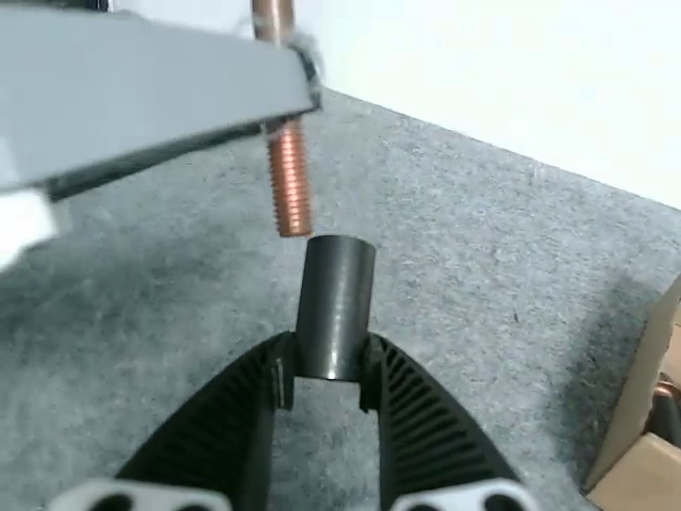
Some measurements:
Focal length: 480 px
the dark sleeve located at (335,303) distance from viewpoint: 129 millimeters
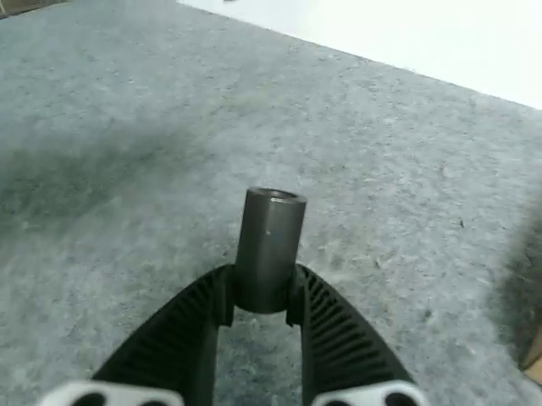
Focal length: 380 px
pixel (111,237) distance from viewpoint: 250 millimeters
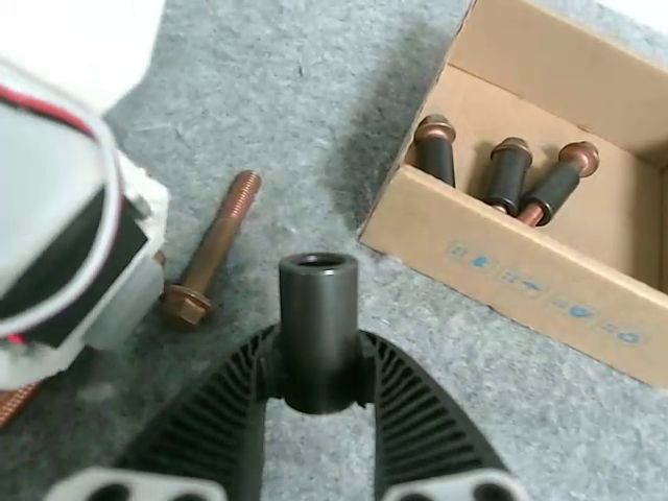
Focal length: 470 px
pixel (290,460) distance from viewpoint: 154 millimeters
